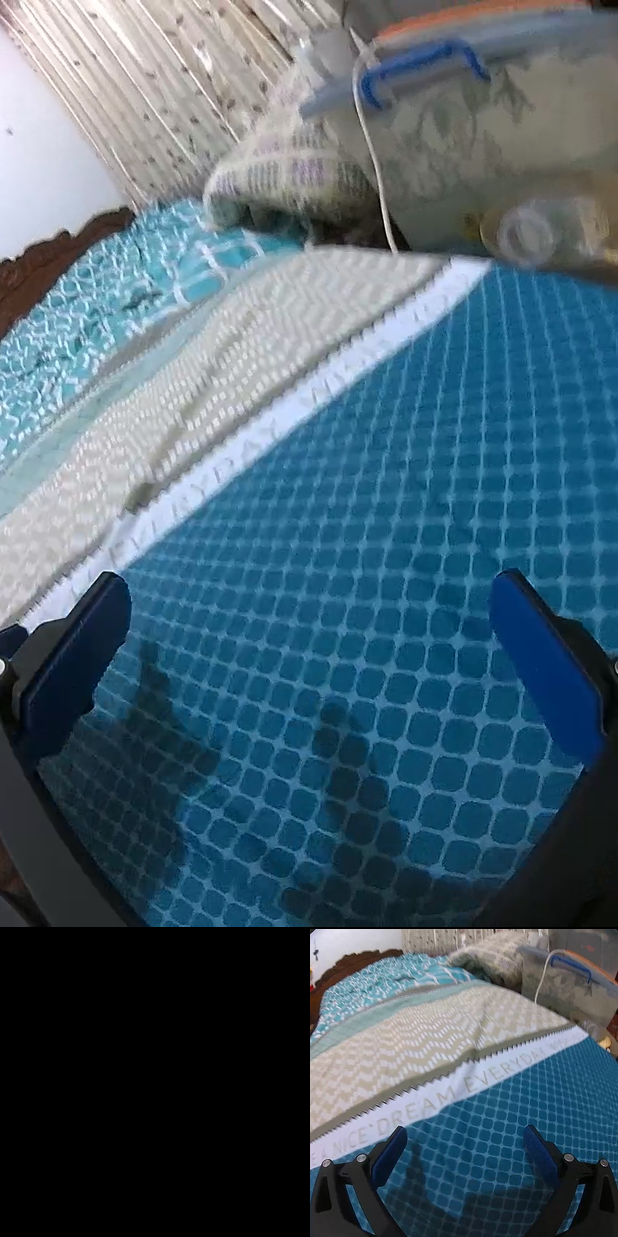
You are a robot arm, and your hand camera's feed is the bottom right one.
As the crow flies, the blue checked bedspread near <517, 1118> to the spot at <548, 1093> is 5.6 centimetres.
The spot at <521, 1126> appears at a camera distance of 12.9 centimetres.
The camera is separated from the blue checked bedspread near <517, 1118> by 13.5 centimetres.
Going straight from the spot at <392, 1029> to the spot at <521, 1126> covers 28.5 centimetres.
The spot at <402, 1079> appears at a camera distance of 17.1 centimetres.
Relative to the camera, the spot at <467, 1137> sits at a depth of 12.5 centimetres.
